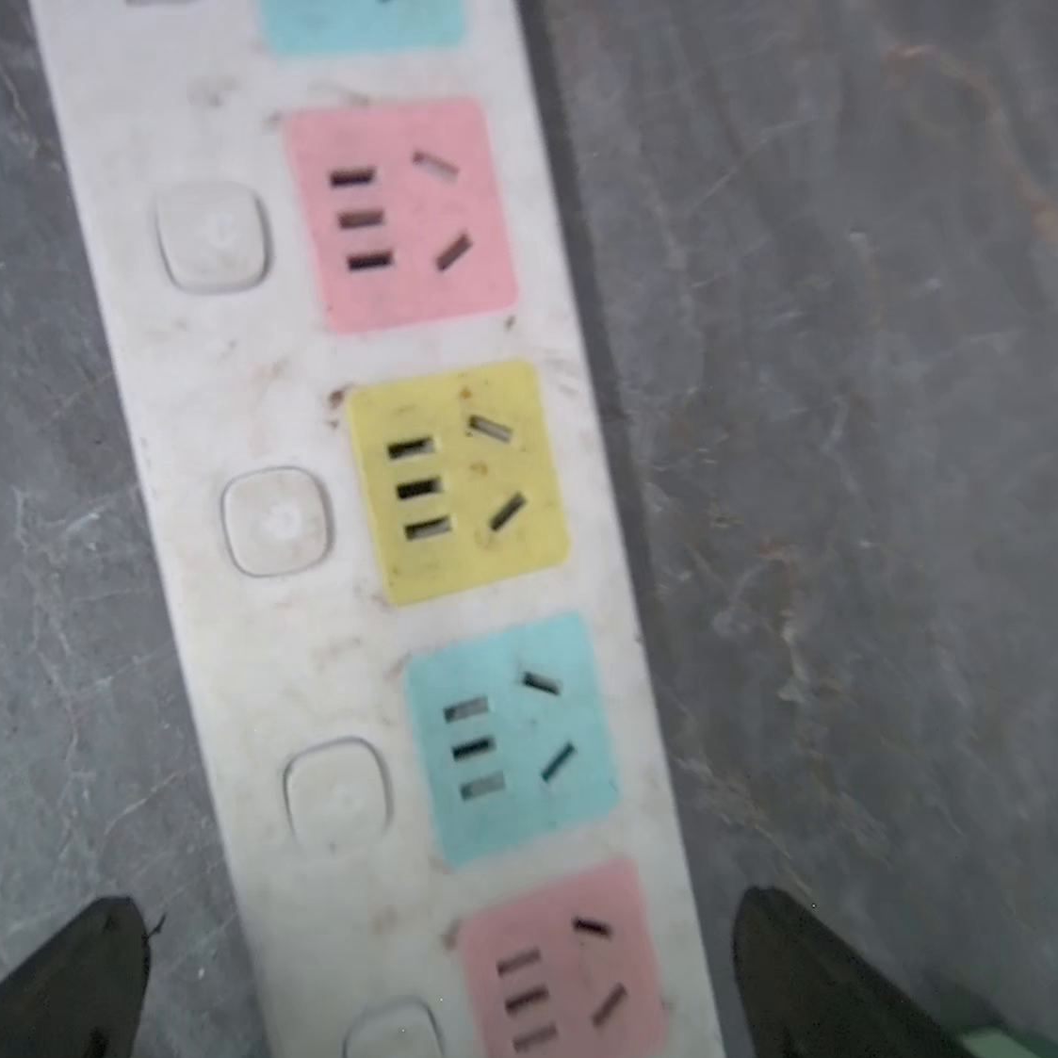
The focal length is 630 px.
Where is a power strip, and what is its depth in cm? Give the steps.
Pixel: (310, 174)
Endpoints: (169, 606), (616, 518)
Span in pixels = sqrt((616 - 169)^2 + (606 - 518)^2) = 456 px
Physical span: about 7.6 cm
Depth = focal length * physical span / span in pixels = 630 * 7.6 / 456 = 10.5 cm
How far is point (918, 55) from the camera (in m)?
0.170
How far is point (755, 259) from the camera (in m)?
0.157
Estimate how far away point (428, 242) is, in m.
0.106
